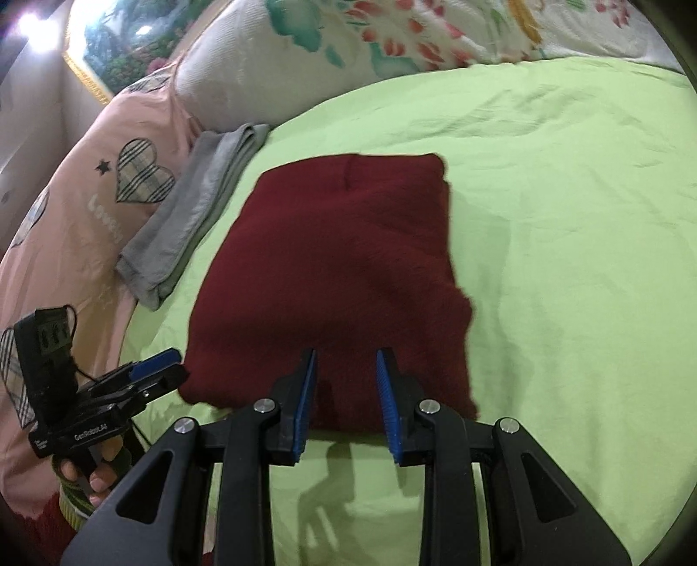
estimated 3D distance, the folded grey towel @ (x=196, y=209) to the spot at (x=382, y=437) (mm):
552
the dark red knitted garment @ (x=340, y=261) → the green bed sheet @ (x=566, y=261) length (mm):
158
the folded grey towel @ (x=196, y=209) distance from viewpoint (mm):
494
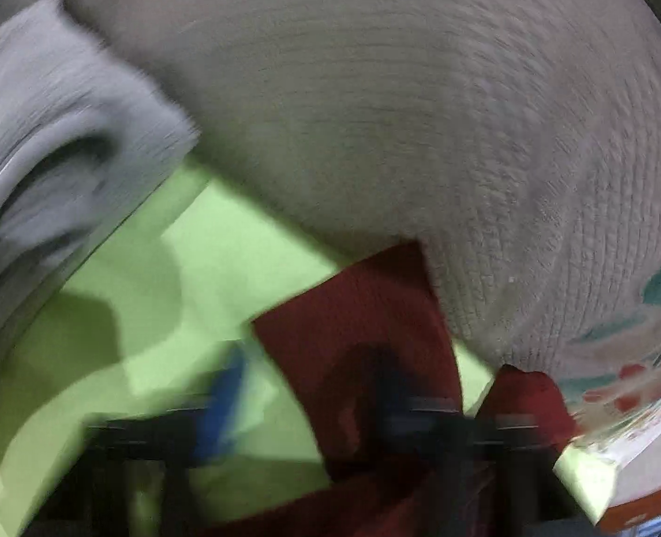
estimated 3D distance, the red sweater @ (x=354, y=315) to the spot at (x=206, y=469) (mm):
88
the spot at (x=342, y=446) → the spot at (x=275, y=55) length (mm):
145
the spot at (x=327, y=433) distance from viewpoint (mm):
105
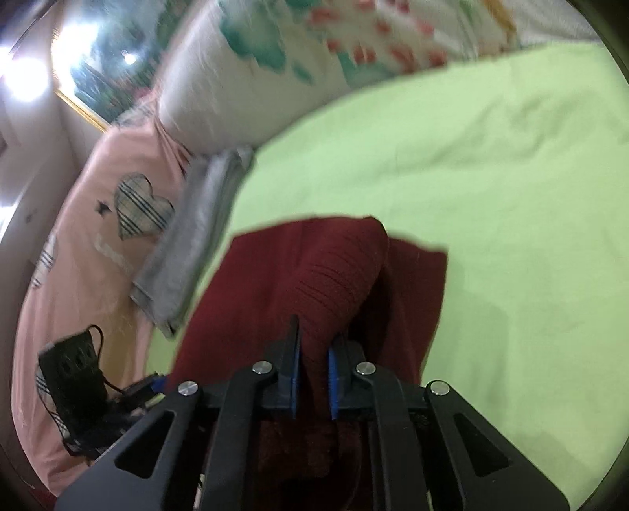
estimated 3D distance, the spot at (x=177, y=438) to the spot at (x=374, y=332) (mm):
113
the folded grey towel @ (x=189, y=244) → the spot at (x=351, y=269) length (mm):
512
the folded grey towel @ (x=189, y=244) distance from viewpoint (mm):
521
